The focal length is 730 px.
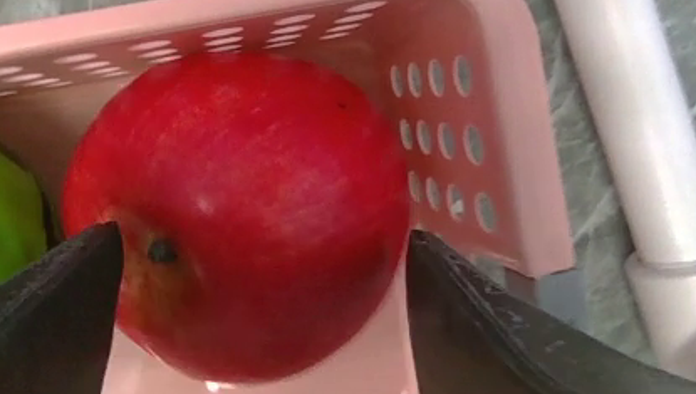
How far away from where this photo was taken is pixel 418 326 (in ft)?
0.465

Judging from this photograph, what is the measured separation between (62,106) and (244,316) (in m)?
0.097

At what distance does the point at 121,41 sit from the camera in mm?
131

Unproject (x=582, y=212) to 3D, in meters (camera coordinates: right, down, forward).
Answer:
(0.074, 0.004, 0.236)

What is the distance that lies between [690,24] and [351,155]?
14.2 cm

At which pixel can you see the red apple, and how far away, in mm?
(238, 213), 140 mm

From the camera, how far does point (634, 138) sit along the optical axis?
20.8 centimetres

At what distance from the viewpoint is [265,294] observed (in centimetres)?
14.4

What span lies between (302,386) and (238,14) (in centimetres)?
13.3

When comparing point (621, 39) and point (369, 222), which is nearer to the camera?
point (369, 222)

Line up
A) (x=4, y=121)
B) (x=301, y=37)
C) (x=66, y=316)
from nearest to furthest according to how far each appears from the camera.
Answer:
(x=66, y=316) < (x=301, y=37) < (x=4, y=121)

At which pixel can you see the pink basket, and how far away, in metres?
(457, 37), 0.149 metres

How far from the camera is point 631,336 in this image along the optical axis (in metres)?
0.245

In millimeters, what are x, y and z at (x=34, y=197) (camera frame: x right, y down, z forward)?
(-73, 0, 163)

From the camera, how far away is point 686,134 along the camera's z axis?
20.8 cm

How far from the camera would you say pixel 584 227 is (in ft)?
0.777

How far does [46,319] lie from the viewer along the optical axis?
103 millimetres

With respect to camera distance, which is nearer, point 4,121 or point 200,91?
point 200,91

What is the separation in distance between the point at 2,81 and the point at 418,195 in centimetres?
10.9
